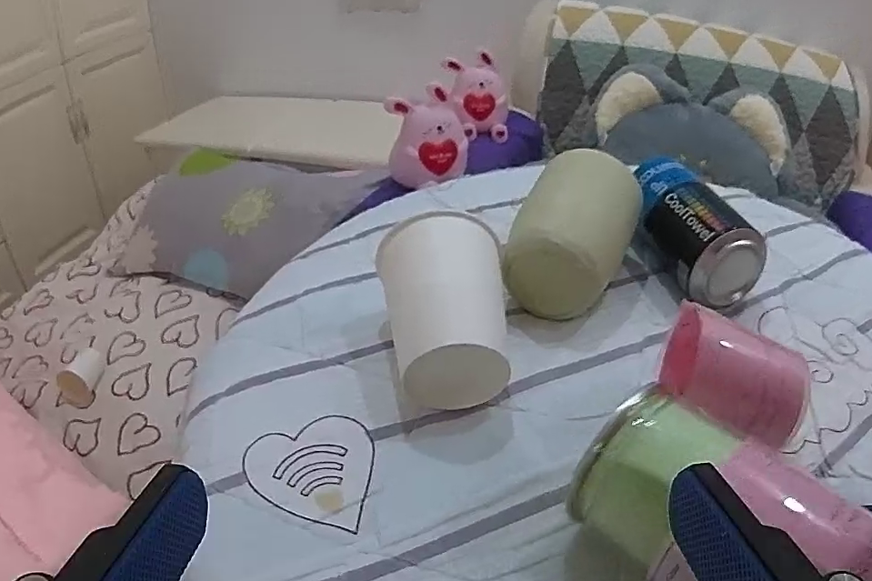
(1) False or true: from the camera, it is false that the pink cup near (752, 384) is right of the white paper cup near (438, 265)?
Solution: False
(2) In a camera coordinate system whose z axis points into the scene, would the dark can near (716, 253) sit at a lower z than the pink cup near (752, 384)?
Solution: No
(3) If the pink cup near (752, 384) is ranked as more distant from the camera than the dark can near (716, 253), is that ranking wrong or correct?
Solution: Wrong
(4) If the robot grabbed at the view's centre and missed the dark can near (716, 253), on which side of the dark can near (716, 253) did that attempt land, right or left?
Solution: Left
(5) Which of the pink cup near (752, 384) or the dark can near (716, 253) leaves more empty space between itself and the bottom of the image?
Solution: The dark can
